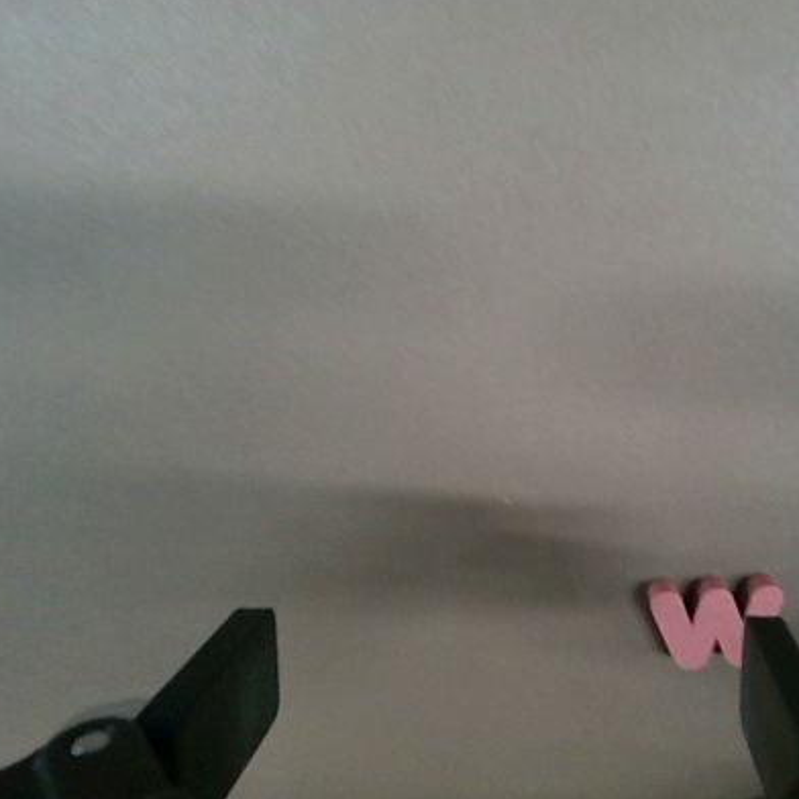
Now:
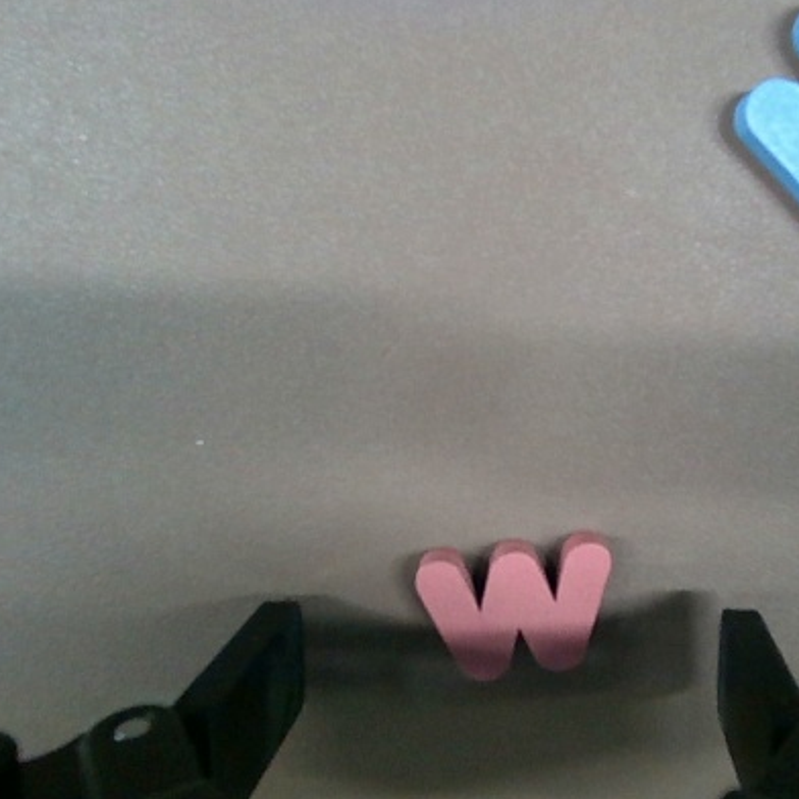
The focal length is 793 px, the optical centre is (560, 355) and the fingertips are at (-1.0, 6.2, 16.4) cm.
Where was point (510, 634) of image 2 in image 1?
[710, 641]
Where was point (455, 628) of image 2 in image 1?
[673, 635]
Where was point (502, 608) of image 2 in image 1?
[706, 624]
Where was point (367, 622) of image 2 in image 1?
[608, 624]
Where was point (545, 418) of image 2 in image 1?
[741, 497]
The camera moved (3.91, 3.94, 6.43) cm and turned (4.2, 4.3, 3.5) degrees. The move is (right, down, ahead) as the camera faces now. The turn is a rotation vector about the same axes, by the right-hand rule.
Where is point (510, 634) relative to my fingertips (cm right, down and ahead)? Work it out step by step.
Match in image 1: (710, 641)
Lens distortion: small
Corrected for the turn = (710, 641) rotated by (-4.2, -4.3, -3.5) degrees = (672, 696)
Disparity in x = 672 - 510 = 162 px
Pixels from centre = 672 - 560 = 112 px
Depth = (focal length · move right - pixels from centre · move ahead) / disparity = (793 · 3.91 - 112 · 6.43) / 162 = (3100.63 - 720.16) / 162 = 2380.47 / 162 = 14.7 cm
Right of the camera = (x - centre x) · depth / focal length = (510 - 560) · 14.7 / 793 = -0.9 cm
Down from the camera = (y - centre y) · depth / focal length = (634 - 355) · 14.7 / 793 = 5.2 cm
From the fingertips = (right, down, depth) - fingertips = (-0.9, 5.2, 14.7) - (-1.0, 6.2, 16.4) = (0.1, -1.0, -1.7) cm
Between the fingers? maybe
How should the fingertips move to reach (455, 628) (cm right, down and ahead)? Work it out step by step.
Match in image 1: (673, 635)
Lens distortion: small
Corrected for the turn = (673, 635) rotated by (-4.2, -4.3, -3.5) degrees = (634, 694)
Disparity in x = 634 - 455 = 179 px
Pixels from centre = 634 - 560 = 74 px
Depth = (focal length · move right - pixels from centre · move ahead) / disparity = (793 · 3.91 - 74 · 6.43) / 179 = (3100.63 - 475.82) / 179 = 2624.81 / 179 = 14.7 cm
Right of the camera = (x - centre x) · depth / focal length = (455 - 560) · 14.7 / 793 = -1.9 cm
Down from the camera = (y - centre y) · depth / focal length = (628 - 355) · 14.7 / 793 = 5.1 cm
From the fingertips = (right, down, depth) - fingertips = (-1.9, 5.1, 14.7) - (-1.0, 6.2, 16.4) = (-0.9, -1.1, -1.7) cm
Between the fingers? maybe
